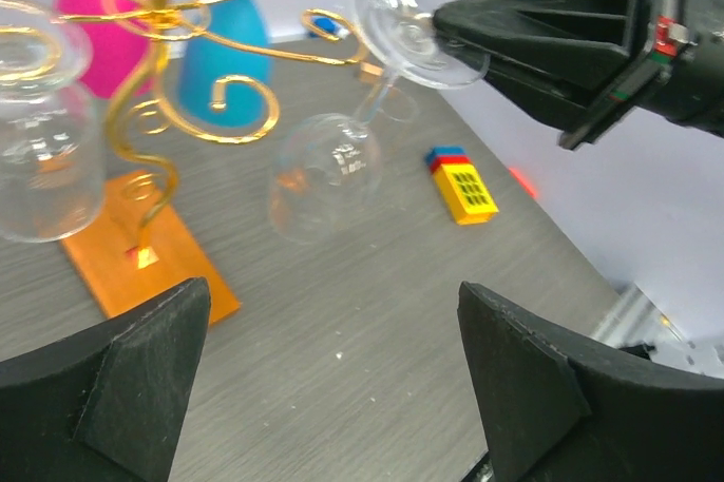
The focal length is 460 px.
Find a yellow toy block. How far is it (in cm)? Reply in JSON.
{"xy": [456, 176], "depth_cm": 74.8}
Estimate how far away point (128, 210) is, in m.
0.52
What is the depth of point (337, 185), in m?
0.27
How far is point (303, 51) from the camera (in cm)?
83.6
